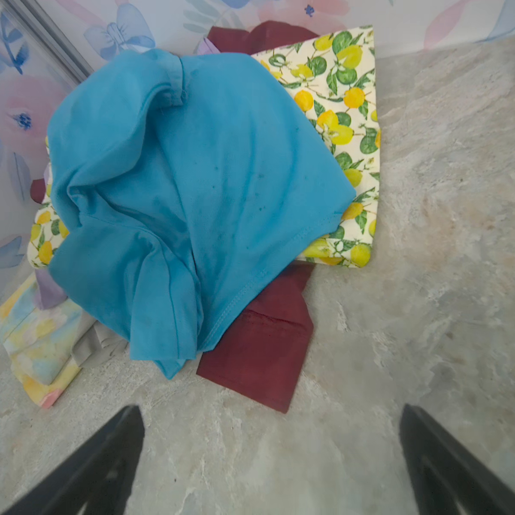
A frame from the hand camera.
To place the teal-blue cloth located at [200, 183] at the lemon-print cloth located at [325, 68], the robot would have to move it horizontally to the right in the image.
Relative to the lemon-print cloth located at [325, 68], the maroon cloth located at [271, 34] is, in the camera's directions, 58 mm to the left, 74 mm up and 54 mm forward.
